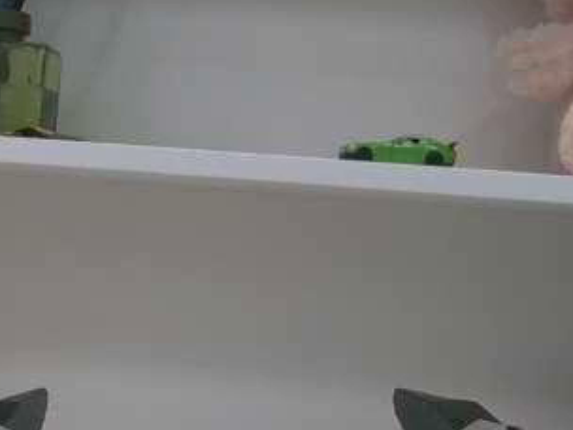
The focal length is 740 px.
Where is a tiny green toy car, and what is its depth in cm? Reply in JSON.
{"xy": [421, 151], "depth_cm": 52.2}
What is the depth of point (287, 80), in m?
0.73
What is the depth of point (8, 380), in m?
0.76
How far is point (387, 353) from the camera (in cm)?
72.5
